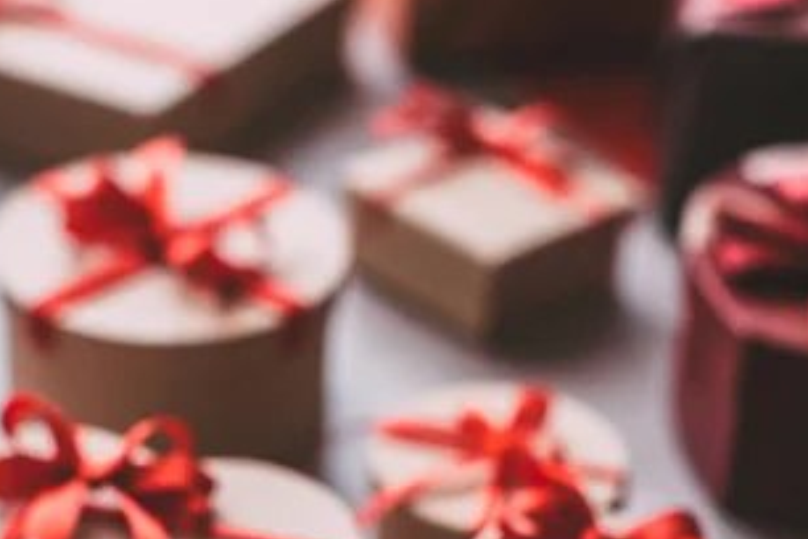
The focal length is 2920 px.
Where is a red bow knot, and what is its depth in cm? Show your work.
Pixel: (157, 233)
Edge pixels: (62, 220), (302, 302)
Size in pixels = √((302 - 62)² + (302 - 220)²) = 254 px
Real size ≈ 9.3 cm
Depth = focal length · real size / size in pixels = 2920 · 9.3 / 254 = 106.9 cm
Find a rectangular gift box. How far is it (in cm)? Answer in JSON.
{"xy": [138, 9], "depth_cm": 128.2}
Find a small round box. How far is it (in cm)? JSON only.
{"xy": [175, 313], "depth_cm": 104.9}
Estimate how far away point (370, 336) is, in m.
1.178
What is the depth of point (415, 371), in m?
1.158
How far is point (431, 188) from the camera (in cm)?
118.2
